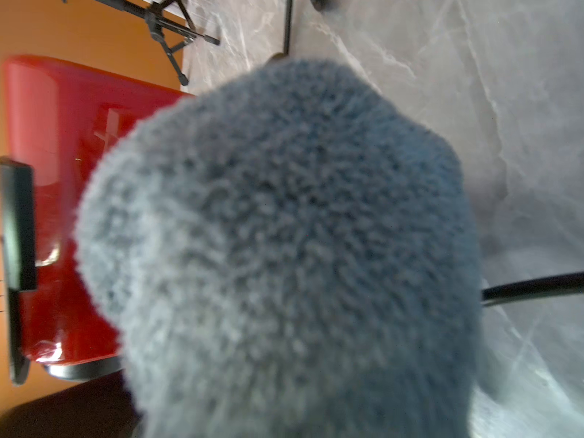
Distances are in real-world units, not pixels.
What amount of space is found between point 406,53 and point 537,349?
16.5cm

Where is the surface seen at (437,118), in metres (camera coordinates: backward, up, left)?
(-0.147, 0.055, -0.085)

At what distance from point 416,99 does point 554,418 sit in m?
0.160

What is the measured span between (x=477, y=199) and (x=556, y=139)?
1.42 inches

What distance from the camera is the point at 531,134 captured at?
0.118 m

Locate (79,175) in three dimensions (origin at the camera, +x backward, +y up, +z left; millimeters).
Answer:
(-146, 25, 133)

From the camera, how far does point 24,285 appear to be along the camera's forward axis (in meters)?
0.145

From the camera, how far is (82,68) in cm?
13.5

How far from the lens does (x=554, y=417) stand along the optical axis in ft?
0.372

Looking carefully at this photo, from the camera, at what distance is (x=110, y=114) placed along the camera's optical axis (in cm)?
14.6

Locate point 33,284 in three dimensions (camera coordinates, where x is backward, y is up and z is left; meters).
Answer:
(-0.148, -0.039, 0.163)

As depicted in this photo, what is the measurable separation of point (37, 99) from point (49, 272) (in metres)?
0.099

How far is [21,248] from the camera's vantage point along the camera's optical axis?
140mm

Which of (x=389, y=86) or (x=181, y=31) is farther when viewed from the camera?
(x=181, y=31)

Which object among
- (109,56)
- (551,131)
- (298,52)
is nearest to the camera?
(551,131)

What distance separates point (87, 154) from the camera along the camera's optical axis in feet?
0.477

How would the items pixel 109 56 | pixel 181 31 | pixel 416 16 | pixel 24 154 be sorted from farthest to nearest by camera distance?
1. pixel 109 56
2. pixel 181 31
3. pixel 416 16
4. pixel 24 154

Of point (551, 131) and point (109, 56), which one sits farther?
point (109, 56)

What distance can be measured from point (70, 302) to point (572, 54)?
30.0 cm

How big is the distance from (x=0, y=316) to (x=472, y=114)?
89.5 cm

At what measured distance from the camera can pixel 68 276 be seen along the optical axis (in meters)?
0.157

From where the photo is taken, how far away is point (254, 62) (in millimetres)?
304

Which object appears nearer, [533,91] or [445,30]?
[533,91]
